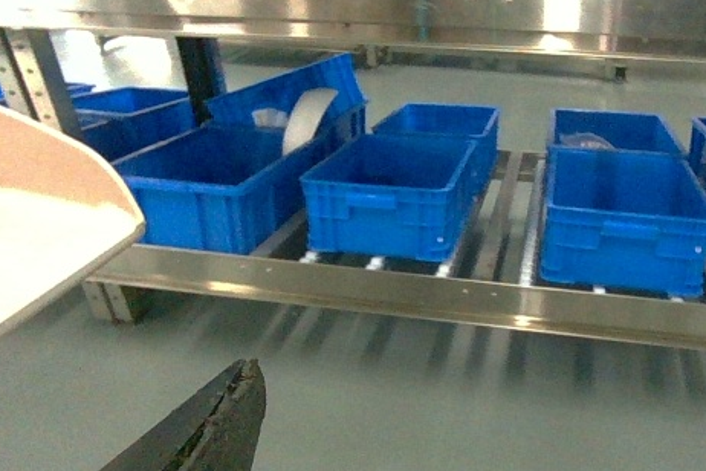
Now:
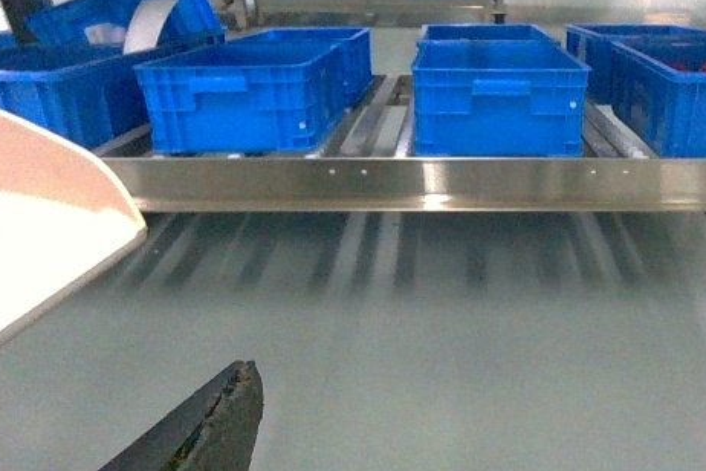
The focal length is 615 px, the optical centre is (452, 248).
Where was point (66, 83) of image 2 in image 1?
[247, 194]
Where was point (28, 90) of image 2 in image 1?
[217, 201]
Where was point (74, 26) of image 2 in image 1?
[244, 109]
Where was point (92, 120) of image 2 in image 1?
[262, 219]
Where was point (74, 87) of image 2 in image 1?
[251, 195]
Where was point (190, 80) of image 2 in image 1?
[347, 194]
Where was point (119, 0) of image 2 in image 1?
[285, 89]
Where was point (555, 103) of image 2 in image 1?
[681, 247]
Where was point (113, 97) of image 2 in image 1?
[278, 194]
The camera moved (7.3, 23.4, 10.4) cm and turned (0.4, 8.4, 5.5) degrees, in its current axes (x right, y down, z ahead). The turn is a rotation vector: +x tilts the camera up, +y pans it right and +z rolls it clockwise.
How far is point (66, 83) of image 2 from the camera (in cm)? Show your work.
In image 1: (247, 194)
Lens distortion: small
Corrected for the turn = (247, 194) rotated by (-0.4, -8.4, -5.5) degrees = (137, 221)
Disparity in y = 221 - 83 = 138 px
Pixels from centre = 221 - 248 = -27 px
Depth = (focal length * move down - pixels from centre * move ahead) / disparity = (615 * 23.4 - (-27) * 10.4) / 138 = (14391 - (-280.8)) / 138 = 14671.8 / 138 = 106.3 cm
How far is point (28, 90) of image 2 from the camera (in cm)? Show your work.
In image 1: (217, 201)
Lens distortion: small
Corrected for the turn = (217, 201) rotated by (-0.4, -8.4, -5.5) degrees = (103, 231)
Disparity in y = 231 - 90 = 141 px
Pixels from centre = 231 - 248 = -17 px
Depth = (focal length * move down - pixels from centre * move ahead) / disparity = (615 * 23.4 - (-17) * 10.4) / 141 = (14391 - (-176.8)) / 141 = 14567.8 / 141 = 103.3 cm
